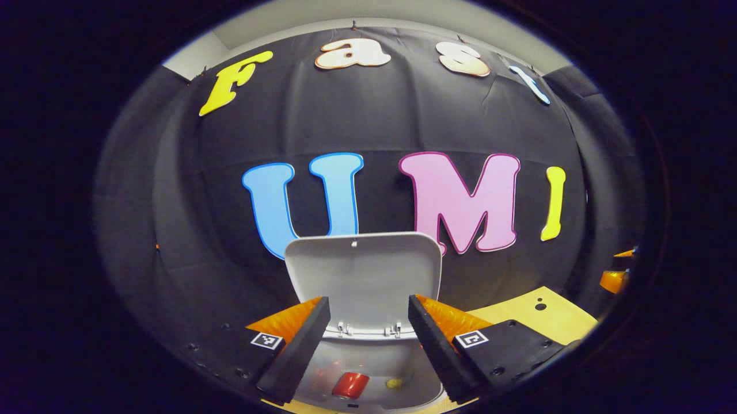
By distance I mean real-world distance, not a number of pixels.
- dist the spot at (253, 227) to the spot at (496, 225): 68 centimeters
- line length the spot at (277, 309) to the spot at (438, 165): 74 centimeters
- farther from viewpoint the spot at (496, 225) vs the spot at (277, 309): the spot at (277, 309)
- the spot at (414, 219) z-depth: 44 centimeters
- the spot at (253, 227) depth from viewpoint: 45 centimeters
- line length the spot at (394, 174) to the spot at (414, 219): 13 centimeters
